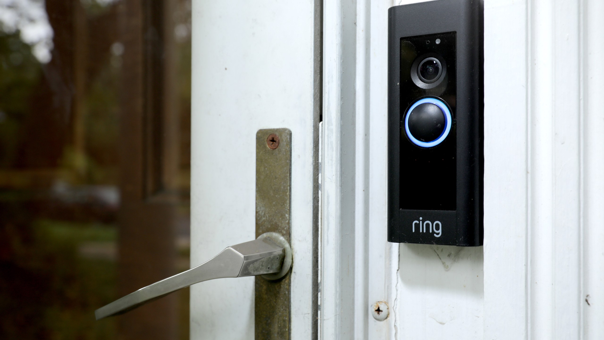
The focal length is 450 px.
Are the camera and the blue illuminated ring seen at x=446, y=123 separated by more than 50 cm? (yes/no) no
Quick one: depth of the black glossy faceplate seen at x=440, y=158 in cm? Round it. around 22 cm
distance camera the round doorbell button seen at x=427, y=122
(Unit: cm) Round it. around 22 cm
Estimate the distance that separates the lever handle seen at x=217, y=267 and the black glossy faceplate seen at x=440, y=158. (Unit: cm) Round it. around 12 cm
I'd like the distance from the camera to the spot at pixel x=366, y=186. (Unit: cm) Round it. around 24 cm
need distance the spot at pixel x=366, y=186 to the blue illuminated ring seen at x=446, y=123
(Unit: cm) Round it. around 5 cm
How much distance separates the camera from the lever handle seen at x=217, y=267 in cm? Round it. around 22 cm
